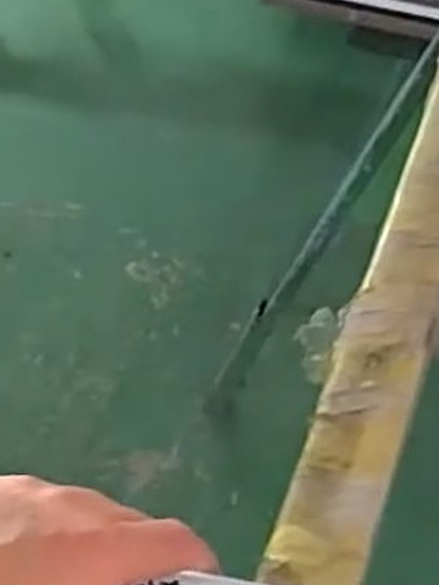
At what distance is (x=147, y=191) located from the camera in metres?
1.784

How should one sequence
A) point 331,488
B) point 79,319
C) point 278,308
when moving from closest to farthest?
point 331,488, point 278,308, point 79,319

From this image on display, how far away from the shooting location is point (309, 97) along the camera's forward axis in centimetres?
188.5

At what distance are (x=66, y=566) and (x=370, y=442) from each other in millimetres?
203

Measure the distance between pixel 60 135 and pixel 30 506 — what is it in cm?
166.0

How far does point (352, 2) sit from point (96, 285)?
0.798 metres

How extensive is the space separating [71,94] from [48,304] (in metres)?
0.557

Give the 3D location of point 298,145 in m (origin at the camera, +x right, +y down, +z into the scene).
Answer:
(0.143, -0.265, 1.823)

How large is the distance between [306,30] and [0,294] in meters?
0.884

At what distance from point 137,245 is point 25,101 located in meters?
0.514

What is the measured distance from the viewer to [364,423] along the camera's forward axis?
0.470m

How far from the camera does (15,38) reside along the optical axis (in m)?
2.223

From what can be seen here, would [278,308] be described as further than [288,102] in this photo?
No

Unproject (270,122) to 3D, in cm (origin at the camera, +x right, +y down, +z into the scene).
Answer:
(9.4, -31.5, 187.4)

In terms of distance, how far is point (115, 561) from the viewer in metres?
0.310

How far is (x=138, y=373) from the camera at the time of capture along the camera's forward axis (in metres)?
1.518

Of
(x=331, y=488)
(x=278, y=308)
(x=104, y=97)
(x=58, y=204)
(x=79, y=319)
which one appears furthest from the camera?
(x=104, y=97)

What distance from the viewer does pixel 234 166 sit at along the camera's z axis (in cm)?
181.3

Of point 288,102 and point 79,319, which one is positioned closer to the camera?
point 79,319

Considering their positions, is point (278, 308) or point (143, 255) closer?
point (278, 308)

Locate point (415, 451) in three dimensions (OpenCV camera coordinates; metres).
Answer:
(0.297, 0.242, 1.453)

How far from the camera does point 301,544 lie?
42.0cm

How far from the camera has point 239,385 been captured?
1373 mm
